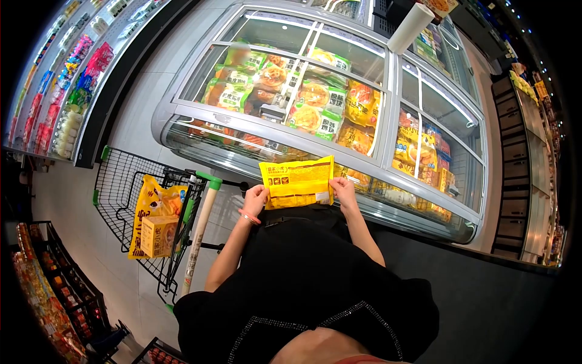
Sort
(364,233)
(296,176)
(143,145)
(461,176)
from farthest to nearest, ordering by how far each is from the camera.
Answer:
(143,145)
(461,176)
(296,176)
(364,233)

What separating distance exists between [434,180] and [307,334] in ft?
4.059

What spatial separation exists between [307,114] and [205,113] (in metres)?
0.440

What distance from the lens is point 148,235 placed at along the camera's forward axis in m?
0.489

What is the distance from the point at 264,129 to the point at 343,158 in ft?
0.854

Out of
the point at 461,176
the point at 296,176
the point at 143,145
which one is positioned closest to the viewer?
the point at 296,176

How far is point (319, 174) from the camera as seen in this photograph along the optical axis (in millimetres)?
530

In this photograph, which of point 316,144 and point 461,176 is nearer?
point 316,144

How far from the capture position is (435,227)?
743mm

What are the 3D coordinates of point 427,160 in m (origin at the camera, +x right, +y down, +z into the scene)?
(0.826, -0.126, 0.867)

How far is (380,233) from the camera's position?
3.287 feet

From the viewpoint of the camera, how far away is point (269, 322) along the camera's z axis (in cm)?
16.2

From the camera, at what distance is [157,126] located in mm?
581

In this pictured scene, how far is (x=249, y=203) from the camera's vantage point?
483 mm

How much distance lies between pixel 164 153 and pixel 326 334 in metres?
1.724

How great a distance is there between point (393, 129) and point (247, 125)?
505mm

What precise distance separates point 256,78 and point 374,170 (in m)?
2.980

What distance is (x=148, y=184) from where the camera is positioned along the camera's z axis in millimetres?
532

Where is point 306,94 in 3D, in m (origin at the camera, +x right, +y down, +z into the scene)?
(0.089, -0.421, 0.831)

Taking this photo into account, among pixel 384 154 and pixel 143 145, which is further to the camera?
pixel 143 145

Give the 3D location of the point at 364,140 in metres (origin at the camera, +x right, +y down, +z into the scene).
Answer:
(0.438, -0.236, 0.988)

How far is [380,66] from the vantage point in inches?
30.43

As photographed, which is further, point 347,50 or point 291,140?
point 347,50
